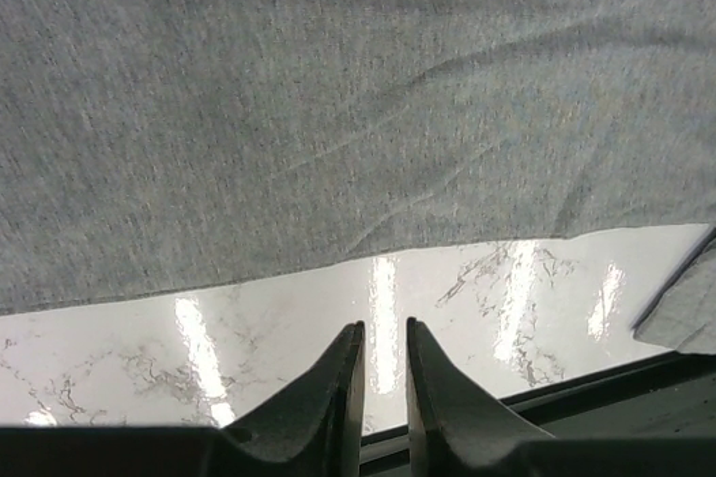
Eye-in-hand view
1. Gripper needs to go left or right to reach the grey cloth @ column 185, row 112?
left
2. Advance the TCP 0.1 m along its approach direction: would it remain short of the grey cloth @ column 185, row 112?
no
